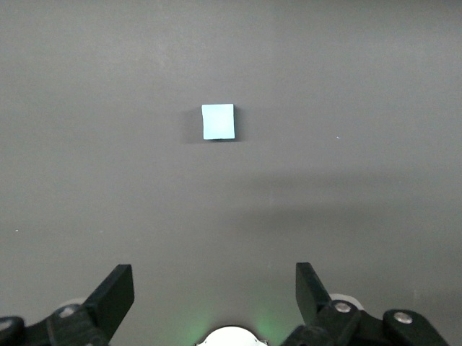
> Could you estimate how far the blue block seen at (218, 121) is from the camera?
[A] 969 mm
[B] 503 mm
B
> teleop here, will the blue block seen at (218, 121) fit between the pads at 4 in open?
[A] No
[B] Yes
B
